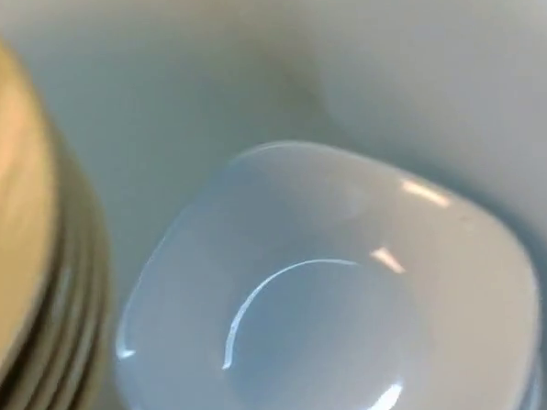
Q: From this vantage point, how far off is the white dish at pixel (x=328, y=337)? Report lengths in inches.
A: 11.6 in.
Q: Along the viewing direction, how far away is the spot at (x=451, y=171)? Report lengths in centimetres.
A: 32.1 cm.
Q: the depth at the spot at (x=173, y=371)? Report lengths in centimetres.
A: 27.9 cm.
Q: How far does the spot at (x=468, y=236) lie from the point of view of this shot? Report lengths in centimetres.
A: 28.5 cm.
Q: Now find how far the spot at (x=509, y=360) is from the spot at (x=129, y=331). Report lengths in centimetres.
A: 12.7 cm.
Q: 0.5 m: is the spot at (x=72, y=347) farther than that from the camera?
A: Nope.
